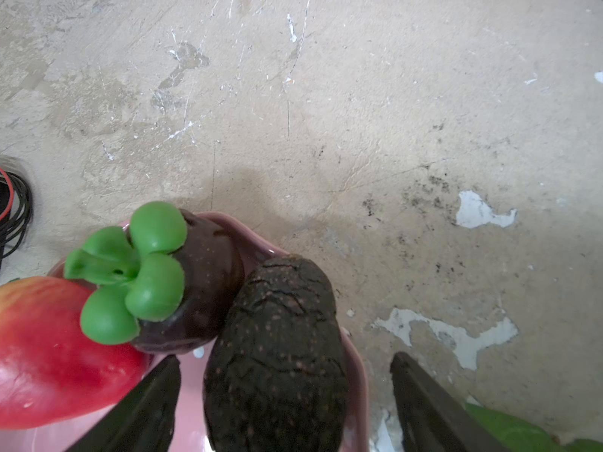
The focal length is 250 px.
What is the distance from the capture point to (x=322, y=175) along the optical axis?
0.163 m

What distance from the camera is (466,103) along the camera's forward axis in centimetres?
16.8

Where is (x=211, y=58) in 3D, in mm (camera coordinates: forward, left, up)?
(190, 70, 120)

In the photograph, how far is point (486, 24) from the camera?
0.180 metres

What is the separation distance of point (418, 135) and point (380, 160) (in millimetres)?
28

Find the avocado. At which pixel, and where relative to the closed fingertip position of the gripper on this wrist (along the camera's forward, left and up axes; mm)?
(277, 352), offset (-16, 1, 14)

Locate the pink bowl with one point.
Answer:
[353, 376]

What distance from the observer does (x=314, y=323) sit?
0.088m

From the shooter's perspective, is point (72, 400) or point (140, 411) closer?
point (140, 411)

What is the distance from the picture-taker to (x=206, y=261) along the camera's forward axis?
9.5 cm

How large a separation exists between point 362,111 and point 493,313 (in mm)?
131

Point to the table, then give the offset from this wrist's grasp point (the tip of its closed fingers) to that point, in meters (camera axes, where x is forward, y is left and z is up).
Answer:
(353, 116), offset (0.076, -0.041, 0.118)

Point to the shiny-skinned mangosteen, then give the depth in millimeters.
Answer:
(203, 281), 92 millimeters

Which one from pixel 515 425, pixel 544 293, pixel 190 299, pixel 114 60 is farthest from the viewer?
pixel 114 60

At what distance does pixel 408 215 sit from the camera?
0.154 metres

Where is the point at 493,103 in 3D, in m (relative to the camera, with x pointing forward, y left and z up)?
(0.167, -0.118, 0.071)

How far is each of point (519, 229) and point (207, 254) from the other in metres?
0.164

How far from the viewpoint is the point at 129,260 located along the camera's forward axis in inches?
3.26

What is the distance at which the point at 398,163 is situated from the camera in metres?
0.161

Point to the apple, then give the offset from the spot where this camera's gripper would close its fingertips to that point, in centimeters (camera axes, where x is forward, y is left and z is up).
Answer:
(28,356), offset (-0.2, 10.2, 0.2)

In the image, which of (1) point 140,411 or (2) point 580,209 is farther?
(2) point 580,209

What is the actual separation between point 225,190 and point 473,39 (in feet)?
0.623
